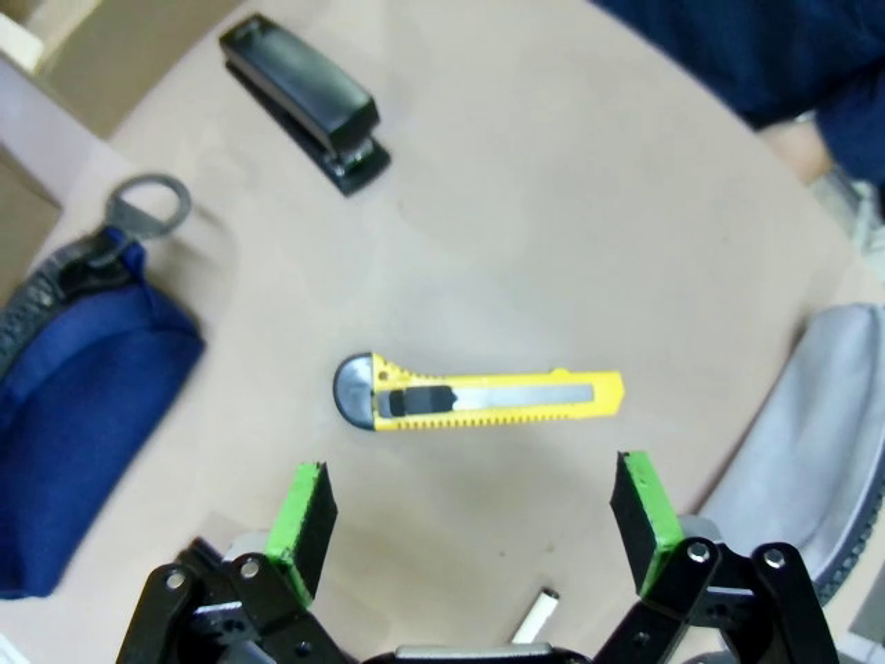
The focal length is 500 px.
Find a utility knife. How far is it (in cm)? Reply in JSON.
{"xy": [477, 396], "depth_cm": 24.9}
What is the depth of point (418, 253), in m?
0.26
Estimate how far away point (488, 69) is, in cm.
27.5
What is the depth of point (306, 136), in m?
0.24
